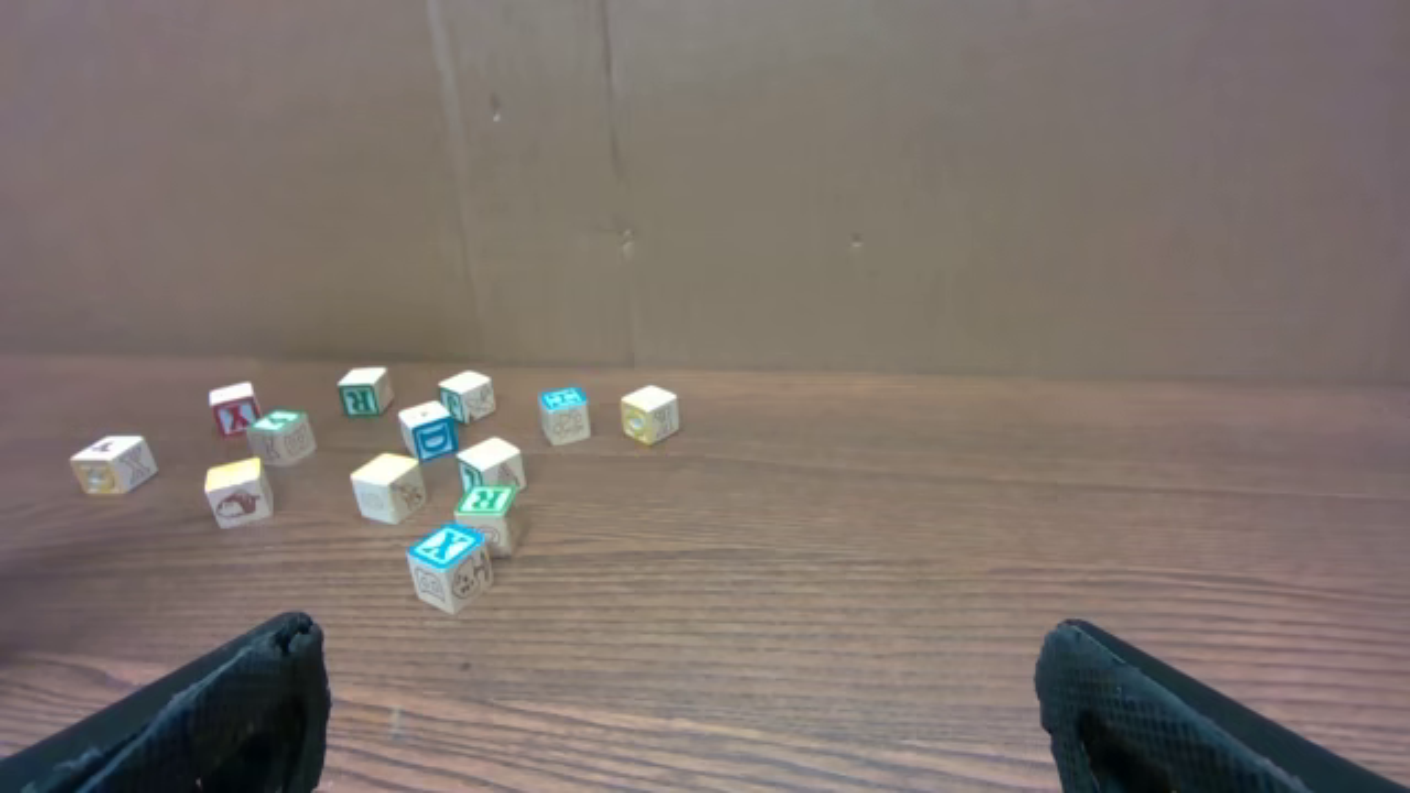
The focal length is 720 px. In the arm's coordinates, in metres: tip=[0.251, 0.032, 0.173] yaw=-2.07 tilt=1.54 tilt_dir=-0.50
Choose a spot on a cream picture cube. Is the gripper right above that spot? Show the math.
Cream picture cube: at (492, 461)
Where the gripper would land: below the image
Error right in the image ≈ -0.137 m
Error up in the image ≈ 0.317 m
Image right, in the arm's axes = (cos(yaw), sin(yaw)) = (cos(-2.07), sin(-2.07)) = (-0.479, -0.878)
Image up, in the arm's axes = (-sin(yaw), cos(yaw)) = (0.878, -0.479)
Move = error right × image right + error up × image up = -0.137 × (-0.479, -0.878) + 0.317 × (0.878, -0.479) = (0.344, -0.032) m
Goal = tip + move = (0.251, 0.032) + (0.344, -0.032) = (0.595, 0.000) m
Length of the move = √(0.344² + (-0.032)²) = 0.345 m
Lined up (within 0.02 m)? 0.345 ≥ 0.02, so no
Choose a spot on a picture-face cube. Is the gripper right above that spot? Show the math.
Picture-face cube: at (388, 485)
Where the gripper would land: below the image
Error right in the image ≈ -0.196 m
Error up in the image ≈ 0.294 m
Image right, in the arm's axes = (cos(yaw), sin(yaw)) = (cos(-2.07), sin(-2.07)) = (-0.479, -0.878)
Image up, in the arm's axes = (-sin(yaw), cos(yaw)) = (0.878, -0.479)
Move = error right × image right + error up × image up = -0.196 × (-0.479, -0.878) + 0.294 × (0.878, -0.479) = (0.352, 0.031) m
Goal = tip + move = (0.251, 0.032) + (0.352, 0.031) = (0.603, 0.063) m
Length of the move = √(0.352² + 0.031²) = 0.353 m
Lined up (within 0.02 m)? 0.353 ≥ 0.02, so no
